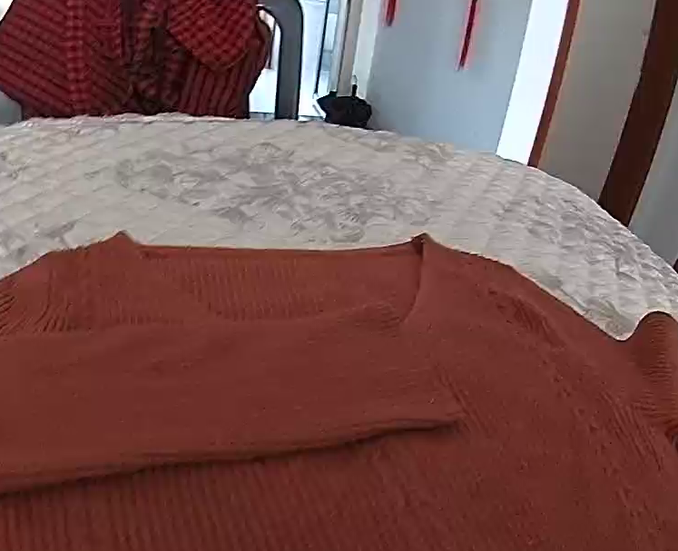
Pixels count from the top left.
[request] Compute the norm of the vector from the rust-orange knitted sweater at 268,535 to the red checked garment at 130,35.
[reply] 0.744 m
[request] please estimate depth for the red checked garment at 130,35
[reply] 0.708 m
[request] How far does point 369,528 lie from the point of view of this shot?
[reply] 0.169 m
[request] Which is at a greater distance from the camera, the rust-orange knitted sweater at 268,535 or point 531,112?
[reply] Point 531,112
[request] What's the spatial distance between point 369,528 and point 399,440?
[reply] 0.046 m
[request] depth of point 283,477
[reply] 0.180 m
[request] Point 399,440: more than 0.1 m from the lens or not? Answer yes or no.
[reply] Yes
